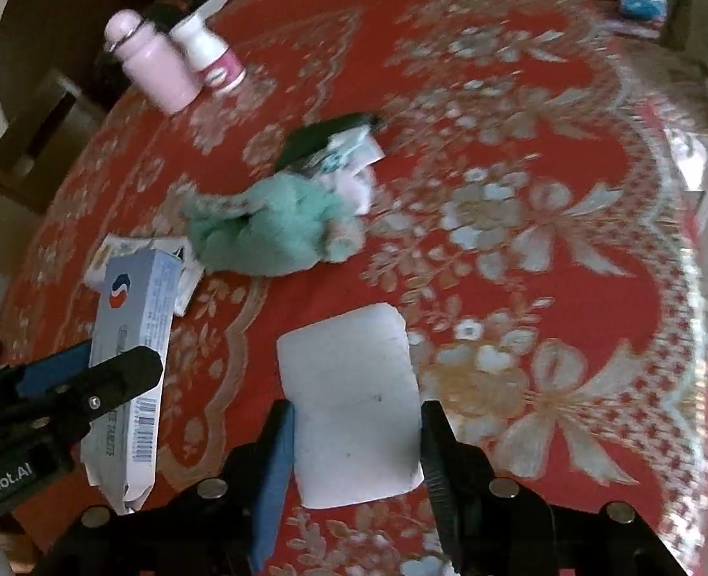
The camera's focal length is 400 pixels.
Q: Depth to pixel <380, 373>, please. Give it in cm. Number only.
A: 11.1
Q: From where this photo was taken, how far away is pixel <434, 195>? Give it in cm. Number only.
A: 24.0
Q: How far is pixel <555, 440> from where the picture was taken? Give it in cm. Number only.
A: 15.3
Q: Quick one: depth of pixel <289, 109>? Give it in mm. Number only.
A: 352
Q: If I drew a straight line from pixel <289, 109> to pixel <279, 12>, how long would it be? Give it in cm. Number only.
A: 34.8
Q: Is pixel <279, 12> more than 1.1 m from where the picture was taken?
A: no
